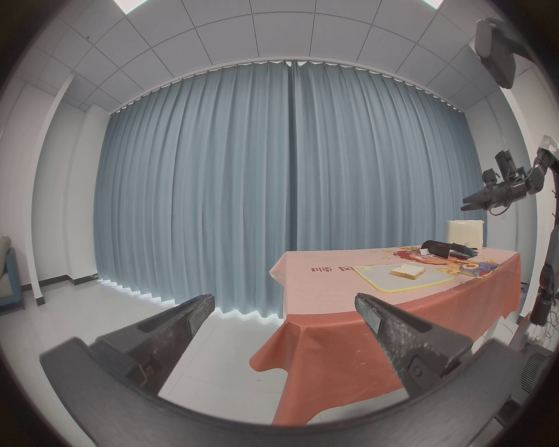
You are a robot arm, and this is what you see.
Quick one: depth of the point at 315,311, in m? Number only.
0.235
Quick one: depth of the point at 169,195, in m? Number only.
1.189
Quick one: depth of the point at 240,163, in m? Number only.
1.182
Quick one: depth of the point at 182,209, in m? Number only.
1.202
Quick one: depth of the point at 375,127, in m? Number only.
1.109
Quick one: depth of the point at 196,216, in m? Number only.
1.197
